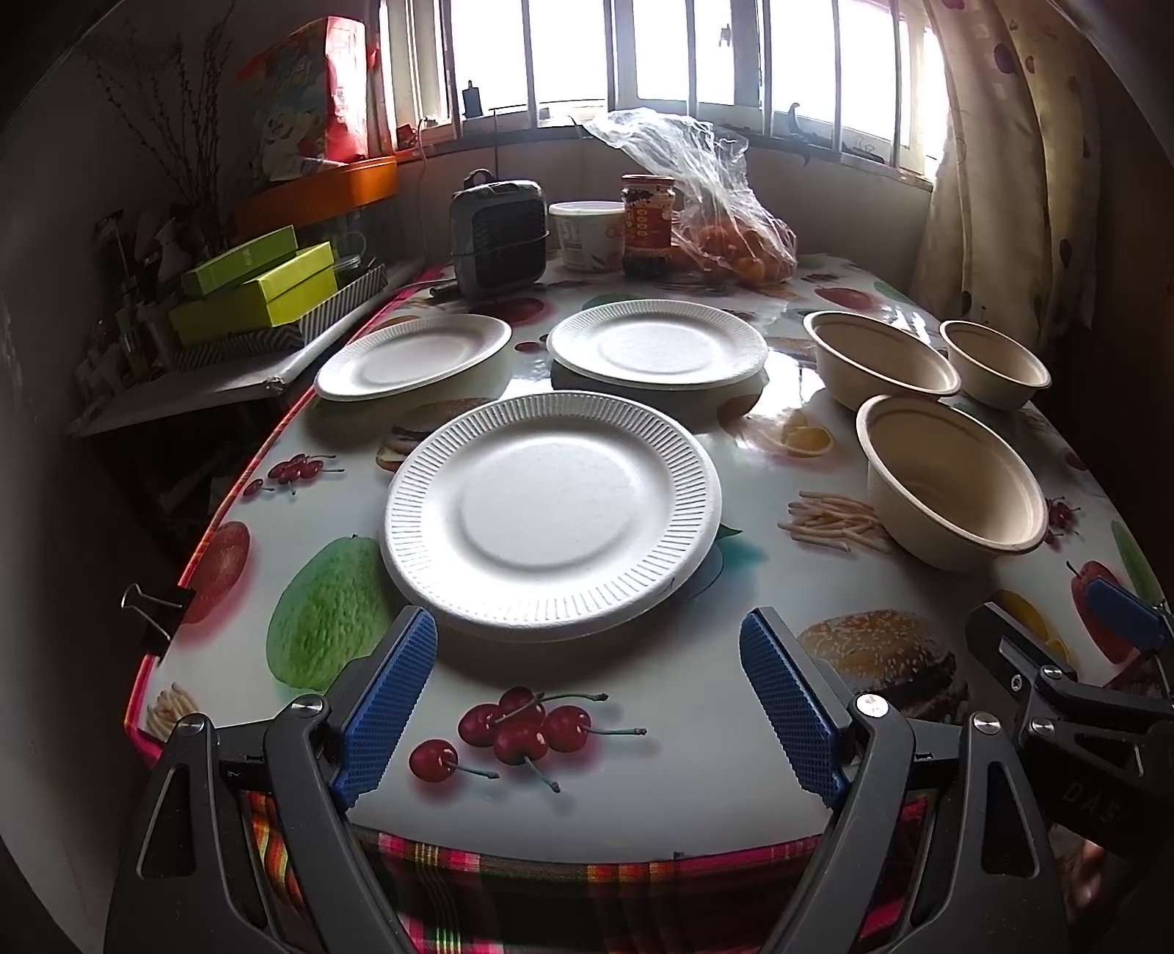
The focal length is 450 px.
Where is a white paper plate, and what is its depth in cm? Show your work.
Pixel: (544, 518)
Edges: (382, 537), (721, 495)
Size in the image = sqrt((721 - 382)**2 + (537 - 495)**2) = 342 px
Actual size ~ 17.0 cm
Depth = focal length * actual size / size in the image = 450 * 17.0 / 342 = 22.4 cm
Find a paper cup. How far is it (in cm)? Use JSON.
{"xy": [588, 227], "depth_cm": 50.2}
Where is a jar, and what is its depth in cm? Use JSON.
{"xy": [650, 197], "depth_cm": 44.2}
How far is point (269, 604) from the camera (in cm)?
19.3
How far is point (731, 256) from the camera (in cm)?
49.5
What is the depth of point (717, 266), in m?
0.500
